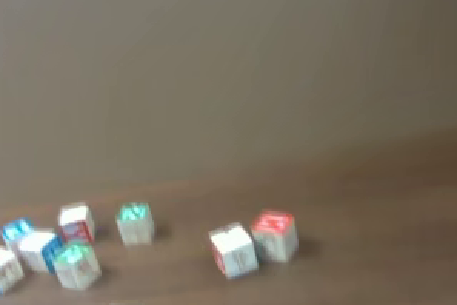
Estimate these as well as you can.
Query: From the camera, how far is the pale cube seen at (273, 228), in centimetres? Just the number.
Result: 43.6
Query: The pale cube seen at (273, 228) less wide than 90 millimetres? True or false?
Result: True.
